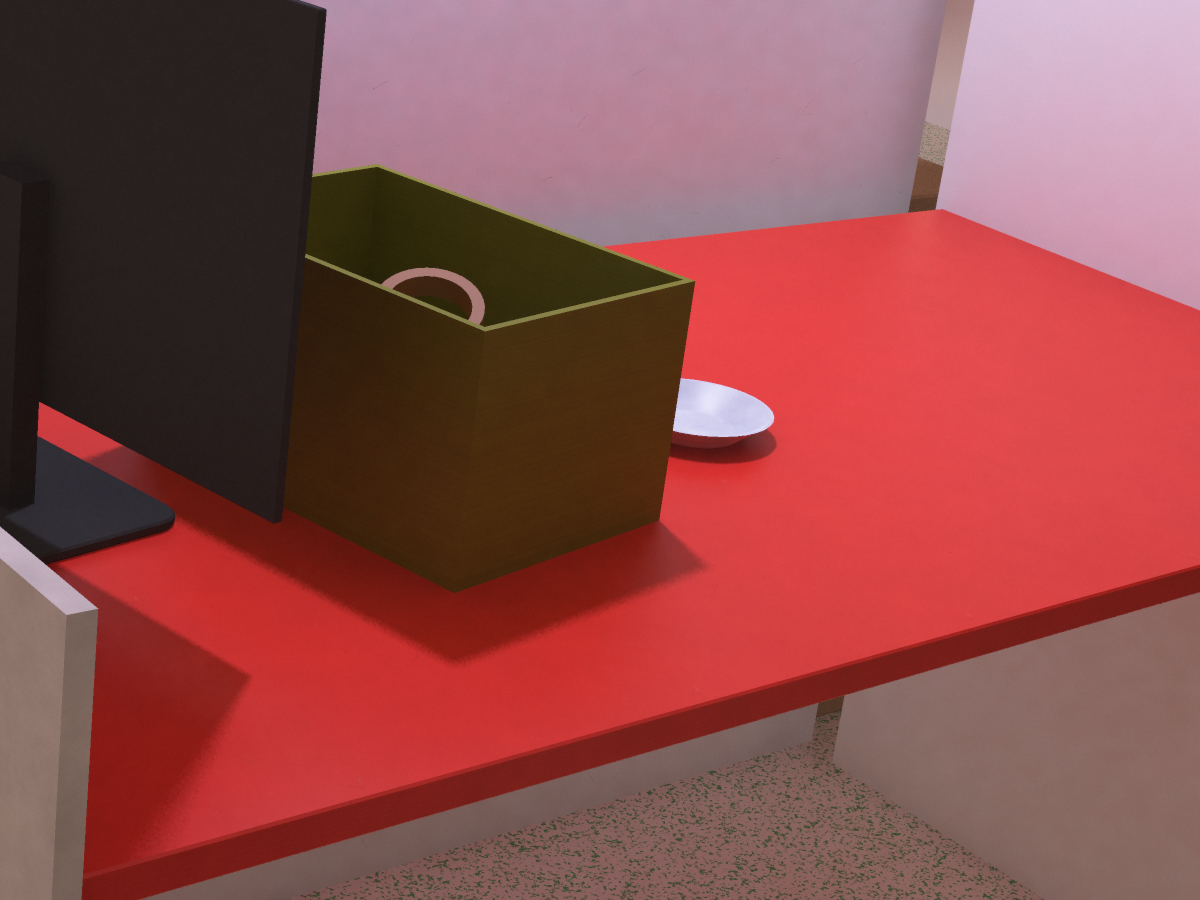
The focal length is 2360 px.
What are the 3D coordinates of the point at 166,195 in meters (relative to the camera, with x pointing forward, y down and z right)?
(1.718, -0.185, -0.315)

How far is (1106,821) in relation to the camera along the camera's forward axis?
312.8 cm

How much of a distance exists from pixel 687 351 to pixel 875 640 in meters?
0.67

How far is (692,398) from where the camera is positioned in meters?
2.33

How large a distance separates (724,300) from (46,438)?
2.954 ft

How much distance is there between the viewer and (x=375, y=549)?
191.9cm

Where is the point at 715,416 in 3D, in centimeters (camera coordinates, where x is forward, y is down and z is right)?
(231.4, -3.3, 11.3)

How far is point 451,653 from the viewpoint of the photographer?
177.1cm

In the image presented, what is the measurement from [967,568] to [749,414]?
13.12 inches

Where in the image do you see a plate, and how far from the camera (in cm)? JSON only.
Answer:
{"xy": [716, 415], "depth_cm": 231.5}

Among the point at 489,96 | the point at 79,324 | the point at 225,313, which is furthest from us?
the point at 489,96

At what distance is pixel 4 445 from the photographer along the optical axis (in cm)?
186.8

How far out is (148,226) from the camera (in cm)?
173.8

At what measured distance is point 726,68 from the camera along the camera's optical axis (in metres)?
2.96

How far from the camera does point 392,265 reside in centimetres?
220.2

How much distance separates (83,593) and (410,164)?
102.1cm

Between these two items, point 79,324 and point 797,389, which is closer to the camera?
point 79,324

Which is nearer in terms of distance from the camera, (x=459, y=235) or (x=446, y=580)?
(x=446, y=580)
